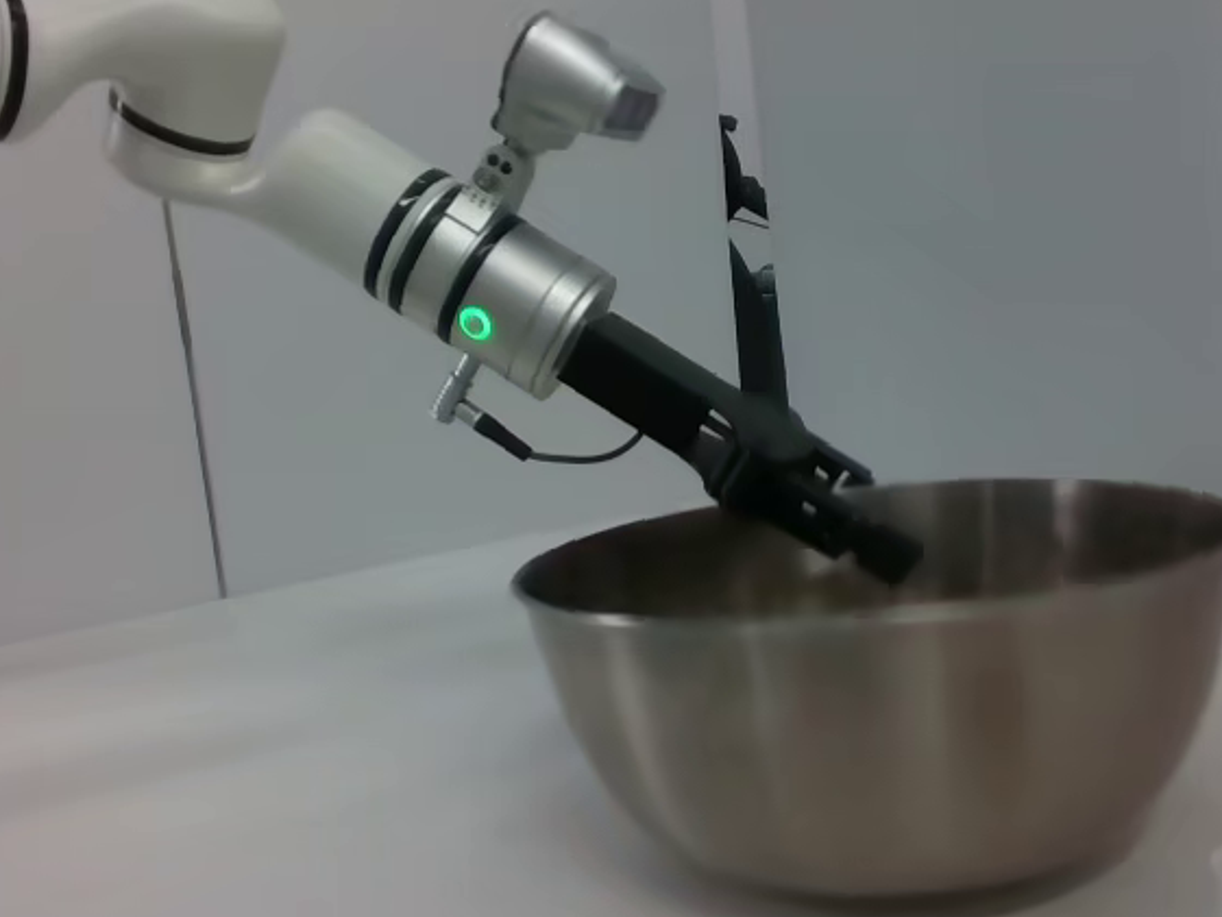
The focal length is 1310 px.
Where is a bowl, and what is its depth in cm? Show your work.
Position in the image: (902, 695)
Edge pixels: (569, 721), (1219, 659)
Size in pixels = √((1219 − 569)² + (721 − 659)²) = 653 px
Physical size ≈ 19.2 cm
Depth = focal length × physical size ÷ size in pixels = 1310 × 19.2 ÷ 653 = 38.5 cm
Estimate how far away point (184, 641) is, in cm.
79.2
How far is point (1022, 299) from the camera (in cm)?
77.7
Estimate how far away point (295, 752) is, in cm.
60.2
